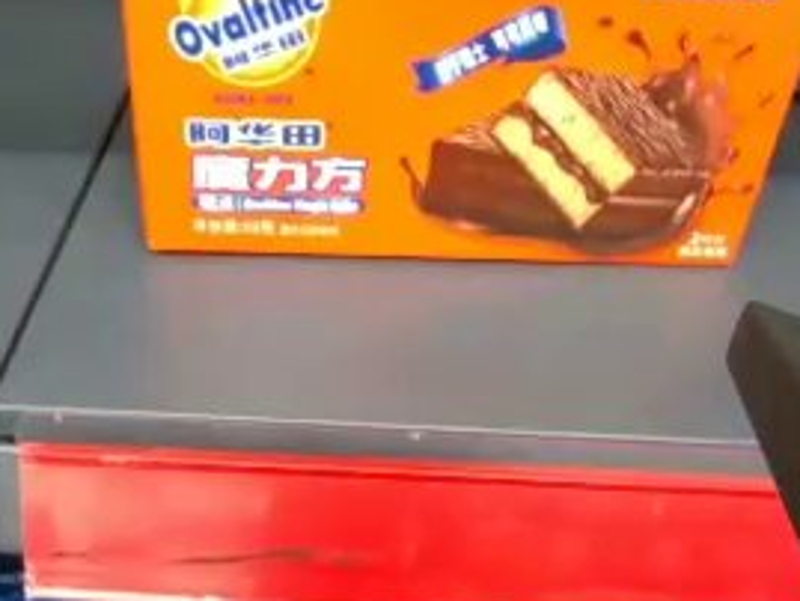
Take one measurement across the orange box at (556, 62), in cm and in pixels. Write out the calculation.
Physical size ≈ 18.2 cm
Opposite edges: (128, 51), (797, 69)
Size in pixels = √((797 - 128)² + (69 - 51)²) = 669 px
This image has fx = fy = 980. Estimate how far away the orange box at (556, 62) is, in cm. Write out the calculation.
Distance = focal length × physical size / size in pixels = 980 × 18.2 / 669 = 26.7 cm
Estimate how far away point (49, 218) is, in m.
0.315
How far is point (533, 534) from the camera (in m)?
0.241
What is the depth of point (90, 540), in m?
0.246
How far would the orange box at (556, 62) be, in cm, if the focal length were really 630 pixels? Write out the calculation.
Distance = focal length × physical size / size in pixels = 630 × 18.2 / 669 = 17.1 cm
